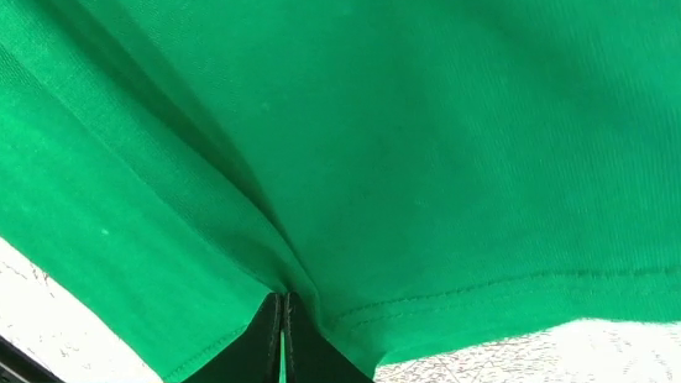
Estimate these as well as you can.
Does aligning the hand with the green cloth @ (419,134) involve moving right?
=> yes
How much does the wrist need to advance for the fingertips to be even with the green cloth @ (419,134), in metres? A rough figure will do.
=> Something like 0.02 metres.
